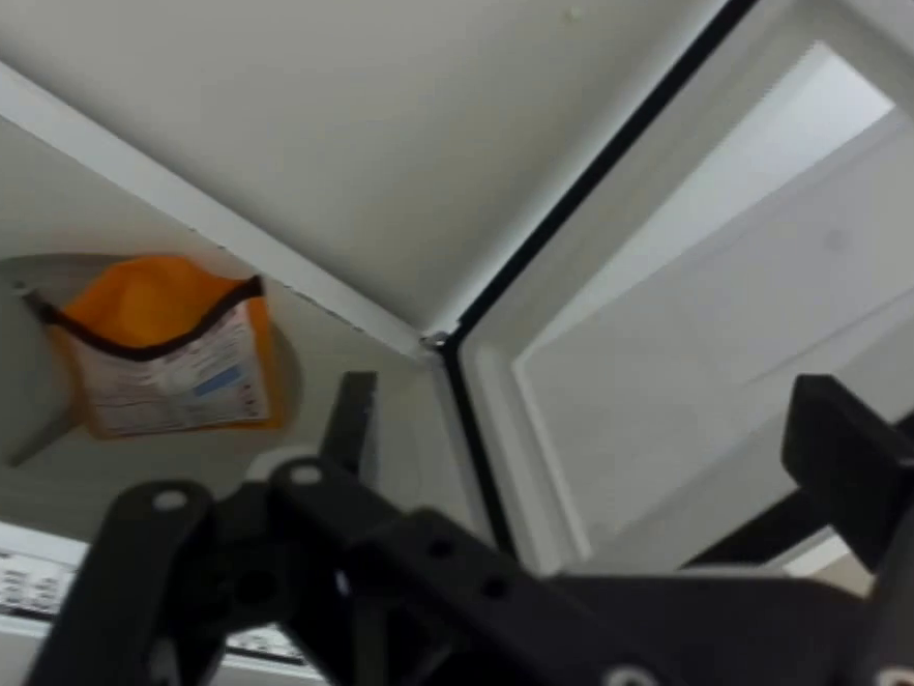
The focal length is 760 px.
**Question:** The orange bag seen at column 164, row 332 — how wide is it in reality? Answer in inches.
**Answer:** Looks like 5.3 in.

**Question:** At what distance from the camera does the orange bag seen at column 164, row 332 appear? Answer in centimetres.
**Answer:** 50.1 cm from the camera.

